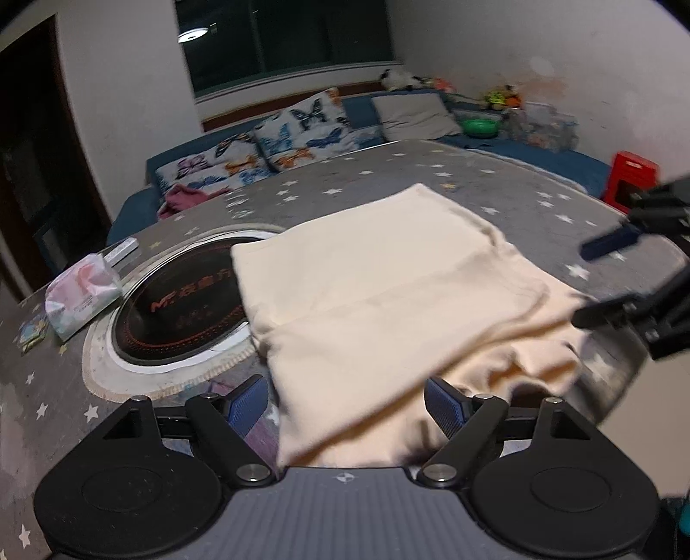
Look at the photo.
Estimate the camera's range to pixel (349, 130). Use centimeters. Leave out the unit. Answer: 190.3
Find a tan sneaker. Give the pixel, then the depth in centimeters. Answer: not in this picture
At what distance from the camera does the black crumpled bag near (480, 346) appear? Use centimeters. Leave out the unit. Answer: no black crumpled bag visible
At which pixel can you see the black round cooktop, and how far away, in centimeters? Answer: (181, 306), 33.8 cm
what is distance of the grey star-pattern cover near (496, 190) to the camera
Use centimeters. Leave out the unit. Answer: 44.4
